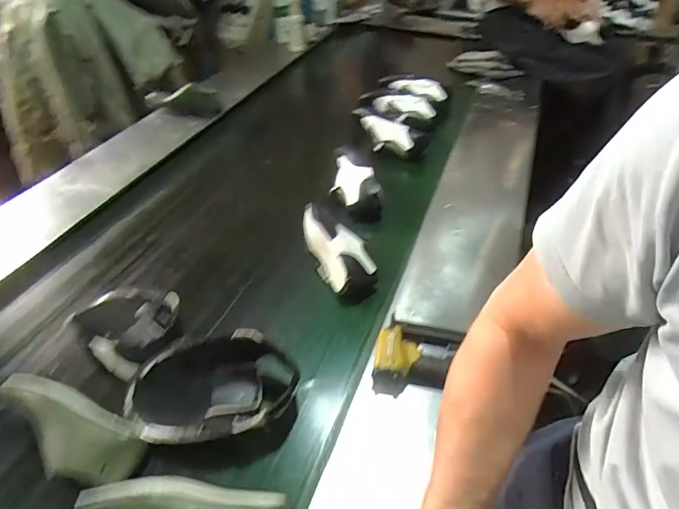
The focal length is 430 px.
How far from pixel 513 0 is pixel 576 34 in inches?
11.30

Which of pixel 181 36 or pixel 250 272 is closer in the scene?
pixel 250 272

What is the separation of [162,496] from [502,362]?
1.536 ft

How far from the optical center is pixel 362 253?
0.919 meters

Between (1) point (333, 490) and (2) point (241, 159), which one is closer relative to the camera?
(1) point (333, 490)

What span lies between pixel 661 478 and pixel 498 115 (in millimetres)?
1659

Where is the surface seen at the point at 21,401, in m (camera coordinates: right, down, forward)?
(-0.484, 0.224, 0.661)

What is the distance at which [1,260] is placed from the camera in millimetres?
1346

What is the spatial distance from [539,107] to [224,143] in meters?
1.272

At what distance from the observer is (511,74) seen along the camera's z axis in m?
1.884

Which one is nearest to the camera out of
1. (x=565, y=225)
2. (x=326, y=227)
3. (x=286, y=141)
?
(x=565, y=225)

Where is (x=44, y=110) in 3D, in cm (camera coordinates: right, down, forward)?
(-129.0, -63.1, 190.0)

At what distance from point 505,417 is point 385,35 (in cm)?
263.5

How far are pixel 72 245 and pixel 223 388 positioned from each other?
0.571 meters

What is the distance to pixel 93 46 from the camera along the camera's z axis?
174.7cm

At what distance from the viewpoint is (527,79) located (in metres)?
1.862

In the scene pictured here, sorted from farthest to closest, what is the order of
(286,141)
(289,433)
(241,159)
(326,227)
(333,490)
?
(286,141) → (241,159) → (326,227) → (289,433) → (333,490)

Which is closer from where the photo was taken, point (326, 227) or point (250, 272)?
point (326, 227)

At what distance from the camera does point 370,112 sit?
1.407m

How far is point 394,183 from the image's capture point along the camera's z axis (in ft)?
4.551

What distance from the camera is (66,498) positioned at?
0.618 metres

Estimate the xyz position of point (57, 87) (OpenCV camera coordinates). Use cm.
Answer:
(-116.4, -69.0, 179.3)

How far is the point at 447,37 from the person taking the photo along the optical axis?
243.9 cm
